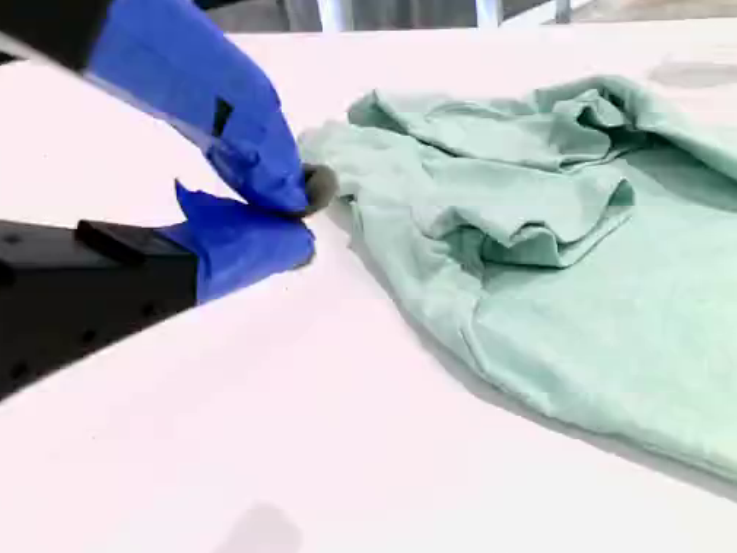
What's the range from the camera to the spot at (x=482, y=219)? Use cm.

17.2 centimeters, roughly.

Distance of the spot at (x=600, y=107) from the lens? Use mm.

Maybe 233 millimeters.

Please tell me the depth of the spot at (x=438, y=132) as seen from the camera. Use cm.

Approximately 26.5 centimeters.

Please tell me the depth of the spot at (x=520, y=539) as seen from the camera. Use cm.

12.1 centimeters or so.

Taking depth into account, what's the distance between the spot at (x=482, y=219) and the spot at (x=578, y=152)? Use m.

I get 0.084 meters.

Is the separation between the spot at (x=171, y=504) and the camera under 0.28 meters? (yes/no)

Yes.

